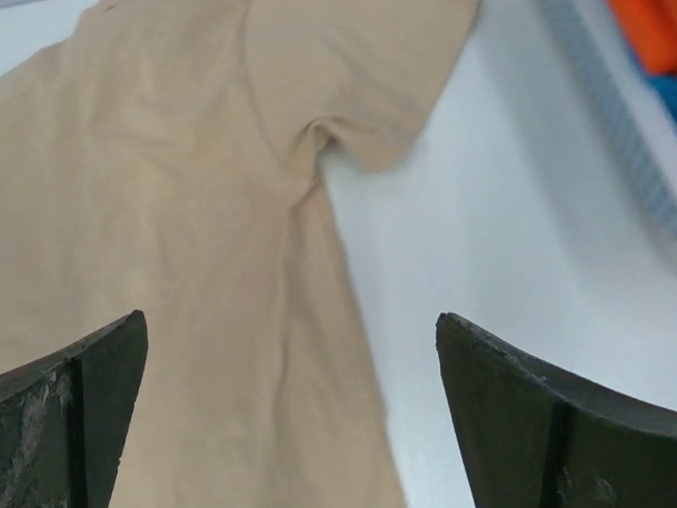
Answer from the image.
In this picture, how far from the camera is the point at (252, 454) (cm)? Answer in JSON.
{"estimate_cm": 31.5}

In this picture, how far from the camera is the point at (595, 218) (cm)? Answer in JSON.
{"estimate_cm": 32.7}

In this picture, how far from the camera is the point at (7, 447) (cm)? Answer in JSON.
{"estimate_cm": 7.3}

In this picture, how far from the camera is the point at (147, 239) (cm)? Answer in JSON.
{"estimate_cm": 36.5}

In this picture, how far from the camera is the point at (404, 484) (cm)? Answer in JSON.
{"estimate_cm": 30.0}

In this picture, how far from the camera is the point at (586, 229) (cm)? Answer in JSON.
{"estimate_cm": 32.6}

